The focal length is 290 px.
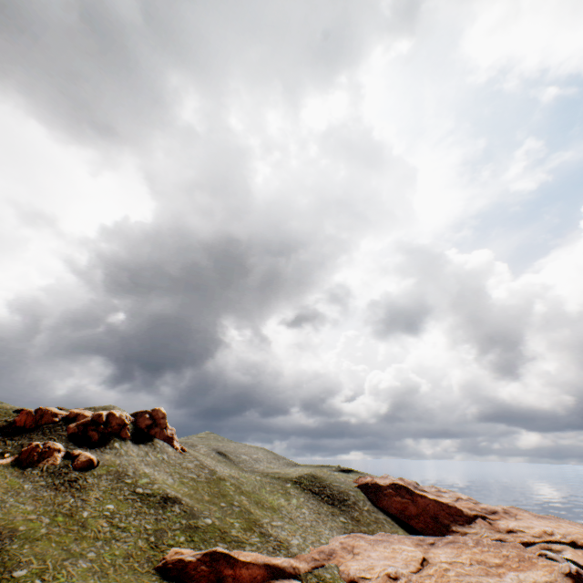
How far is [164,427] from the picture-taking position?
7056 centimetres

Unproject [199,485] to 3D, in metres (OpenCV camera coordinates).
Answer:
(-17.64, 37.47, 56.16)

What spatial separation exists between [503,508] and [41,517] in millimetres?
93502

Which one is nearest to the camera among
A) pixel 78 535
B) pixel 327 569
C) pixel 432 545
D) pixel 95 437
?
pixel 78 535

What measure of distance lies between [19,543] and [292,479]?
51.5m

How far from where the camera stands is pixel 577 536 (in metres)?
59.8

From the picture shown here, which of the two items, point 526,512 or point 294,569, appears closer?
point 294,569

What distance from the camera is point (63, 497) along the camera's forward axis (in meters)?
42.0

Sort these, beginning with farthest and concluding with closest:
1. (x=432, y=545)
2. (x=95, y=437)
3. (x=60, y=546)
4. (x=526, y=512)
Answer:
(x=526, y=512) → (x=95, y=437) → (x=432, y=545) → (x=60, y=546)

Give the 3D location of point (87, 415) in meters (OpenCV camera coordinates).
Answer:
(-42.71, 26.09, 61.16)

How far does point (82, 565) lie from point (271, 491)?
126 feet

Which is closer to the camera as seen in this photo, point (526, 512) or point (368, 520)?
point (368, 520)

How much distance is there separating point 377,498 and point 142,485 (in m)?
51.4

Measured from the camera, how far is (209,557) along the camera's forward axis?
36.0 meters

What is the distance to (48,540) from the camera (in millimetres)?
33719

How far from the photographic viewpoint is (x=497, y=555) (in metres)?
46.4

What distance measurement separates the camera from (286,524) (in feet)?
166

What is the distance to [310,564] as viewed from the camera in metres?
40.6

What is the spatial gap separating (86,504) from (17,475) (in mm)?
12997

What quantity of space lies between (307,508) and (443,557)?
23.9 m

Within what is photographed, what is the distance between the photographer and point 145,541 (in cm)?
3847

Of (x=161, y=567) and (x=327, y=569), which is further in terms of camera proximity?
(x=327, y=569)

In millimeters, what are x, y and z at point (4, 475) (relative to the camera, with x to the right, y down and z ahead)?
(-42673, 27389, 43281)
